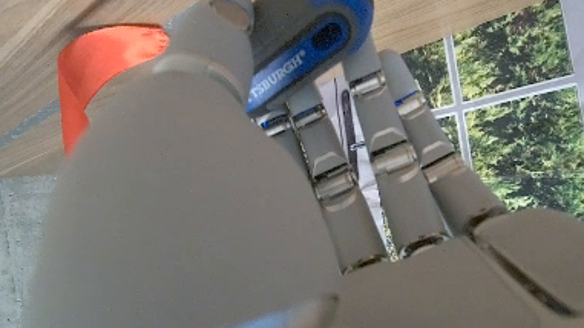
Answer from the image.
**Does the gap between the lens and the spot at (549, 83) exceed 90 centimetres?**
No

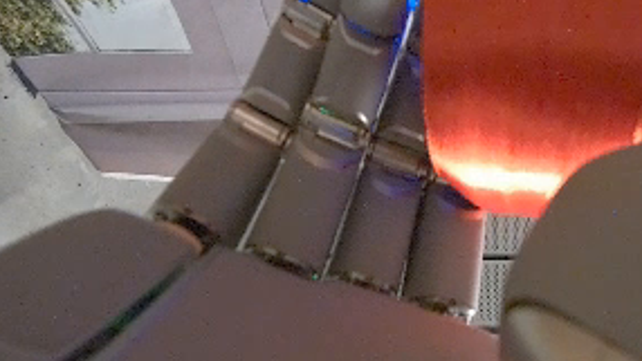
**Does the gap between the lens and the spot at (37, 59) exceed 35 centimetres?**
Yes

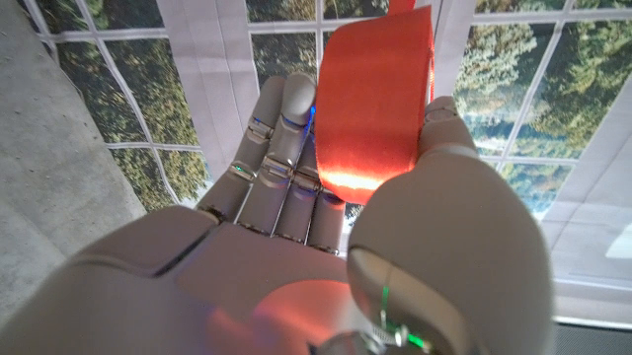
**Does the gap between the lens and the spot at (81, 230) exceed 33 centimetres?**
Yes

